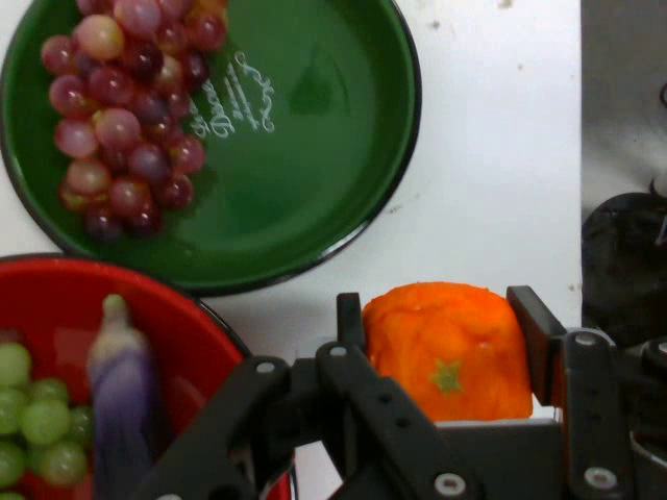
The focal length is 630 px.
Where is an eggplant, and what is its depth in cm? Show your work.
Position in the image: (123, 376)
Edge pixels: (92, 398), (159, 395)
Span in pixels = √((159 - 92)² + (398 - 395)²) = 67 px
Actual span ≈ 3.0 cm
Distance = focal length · actual span / span in pixels = 630 · 3.0 / 67 = 28.2 cm
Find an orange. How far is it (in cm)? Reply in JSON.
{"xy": [448, 349], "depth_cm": 16.9}
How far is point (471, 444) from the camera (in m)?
0.11
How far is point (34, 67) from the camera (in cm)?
34.2
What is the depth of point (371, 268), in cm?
34.2
